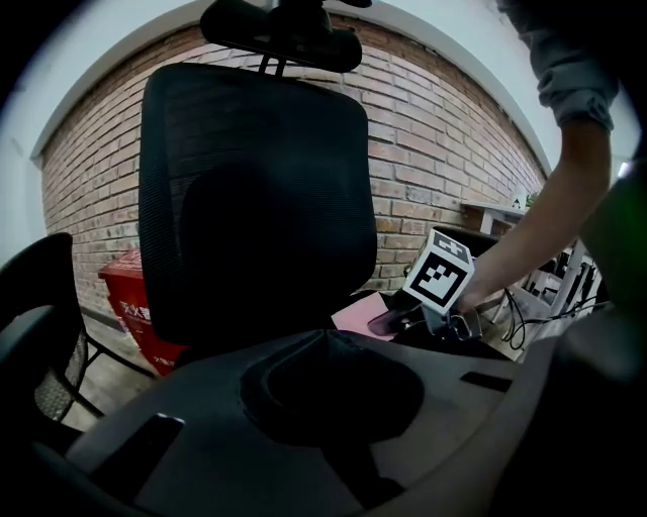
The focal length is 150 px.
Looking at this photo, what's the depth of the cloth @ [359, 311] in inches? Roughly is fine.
11 in
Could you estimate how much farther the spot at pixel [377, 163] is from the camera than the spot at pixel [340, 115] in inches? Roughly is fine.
5 in
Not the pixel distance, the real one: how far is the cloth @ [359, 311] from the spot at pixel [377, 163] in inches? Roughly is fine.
18 in
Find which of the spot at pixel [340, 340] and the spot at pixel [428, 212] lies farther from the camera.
The spot at pixel [428, 212]
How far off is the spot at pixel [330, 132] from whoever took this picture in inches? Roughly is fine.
12 in
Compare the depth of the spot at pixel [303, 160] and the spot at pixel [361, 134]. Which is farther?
The spot at pixel [361, 134]
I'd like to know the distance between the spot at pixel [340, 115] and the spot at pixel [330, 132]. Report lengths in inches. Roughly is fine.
3 in
